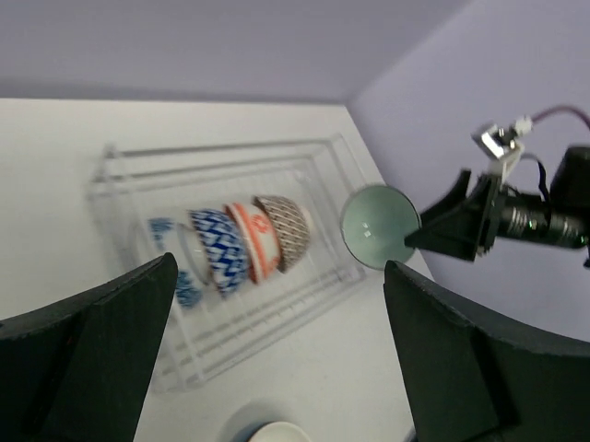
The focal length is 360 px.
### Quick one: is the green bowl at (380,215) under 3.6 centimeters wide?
no

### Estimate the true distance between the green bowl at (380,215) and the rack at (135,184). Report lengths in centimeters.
That's roughly 34.0 centimeters.

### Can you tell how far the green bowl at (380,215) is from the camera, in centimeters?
About 46.8 centimeters from the camera.

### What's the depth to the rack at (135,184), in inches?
Somewhere near 19.9 inches.

